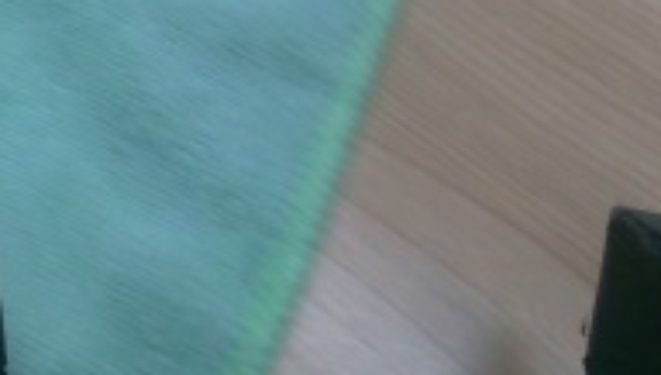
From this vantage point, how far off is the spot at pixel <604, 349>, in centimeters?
~9.5cm
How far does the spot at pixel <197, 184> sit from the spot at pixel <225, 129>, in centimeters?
~1.2cm
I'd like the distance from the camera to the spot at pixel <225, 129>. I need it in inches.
~5.4in
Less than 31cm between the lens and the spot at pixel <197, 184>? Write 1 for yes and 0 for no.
1
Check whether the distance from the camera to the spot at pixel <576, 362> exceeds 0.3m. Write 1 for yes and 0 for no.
0
